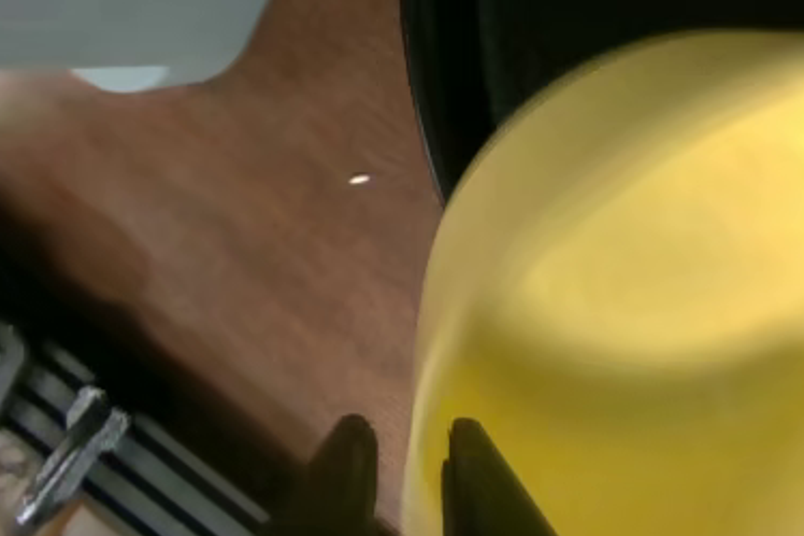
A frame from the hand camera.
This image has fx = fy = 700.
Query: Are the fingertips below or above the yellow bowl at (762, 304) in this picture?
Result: The fingertips appear below the yellow bowl at (762, 304) in the picture.
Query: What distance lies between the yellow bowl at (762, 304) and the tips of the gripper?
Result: The gap is 0.081m.
